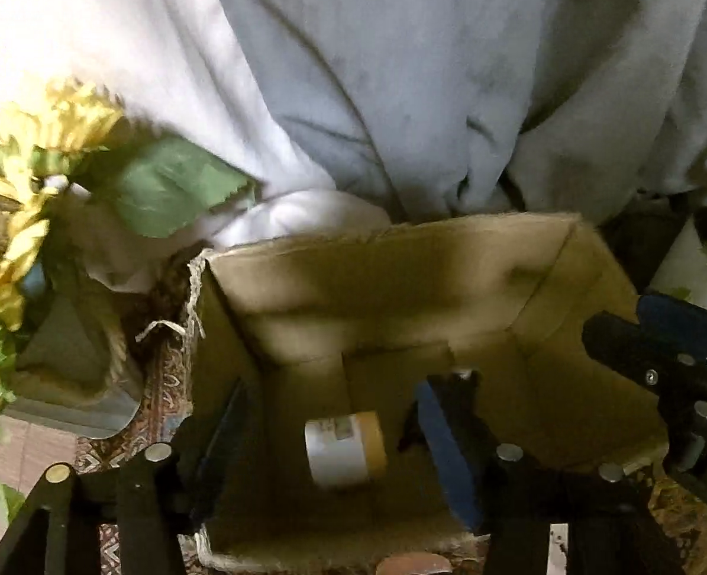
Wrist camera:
Comparing pixel <205, 273> with pixel <317, 126>, the object at greater depth is pixel <317, 126>.
Seen from the camera, pixel <607, 388> lies at a depth of 19 cm.
From the lens, pixel <607, 262> is about 18 cm away.
Judging by eye, pixel <157, 352> is 30 cm from the camera.
The real-world distance between pixel <607, 388> and pixel <157, 352> is approximately 37 cm.
Pixel <224, 74> has a depth from the camera of 22 cm.
Relative to the camera, pixel <543, 68> sits at a depth of 19 cm.
The vector from pixel <317, 126> to pixel <607, 262> has a length of 25 cm.
